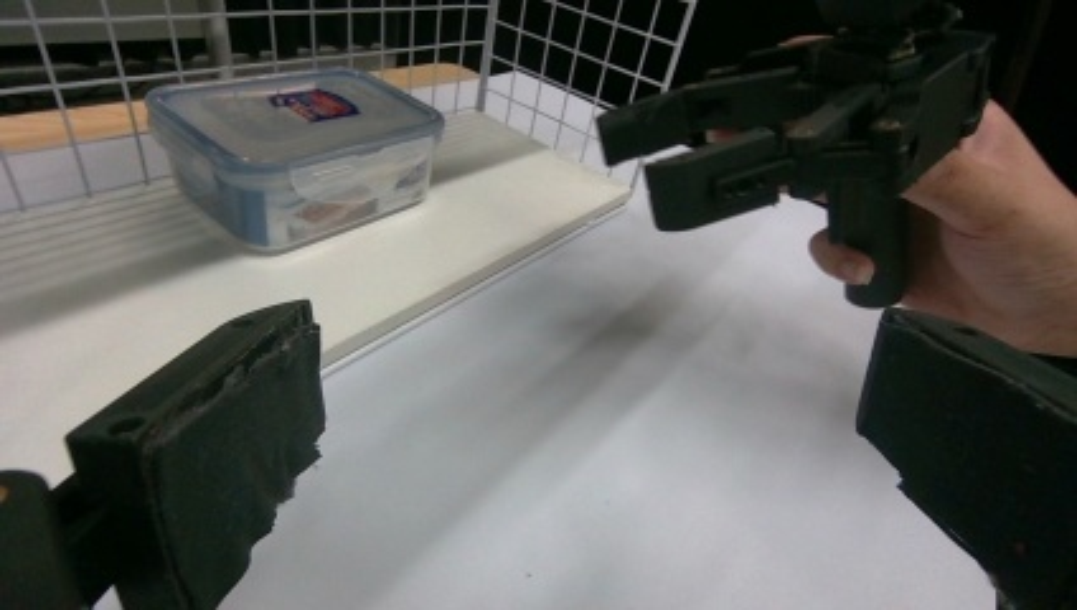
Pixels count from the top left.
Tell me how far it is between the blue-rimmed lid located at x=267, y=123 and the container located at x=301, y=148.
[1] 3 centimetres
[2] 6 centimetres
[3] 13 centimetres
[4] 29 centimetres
[1] 3 centimetres
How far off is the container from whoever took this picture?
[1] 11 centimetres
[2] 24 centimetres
[2] 24 centimetres
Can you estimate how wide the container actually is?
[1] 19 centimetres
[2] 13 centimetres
[2] 13 centimetres
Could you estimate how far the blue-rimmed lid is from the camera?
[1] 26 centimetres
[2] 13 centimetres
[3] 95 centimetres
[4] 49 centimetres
[1] 26 centimetres
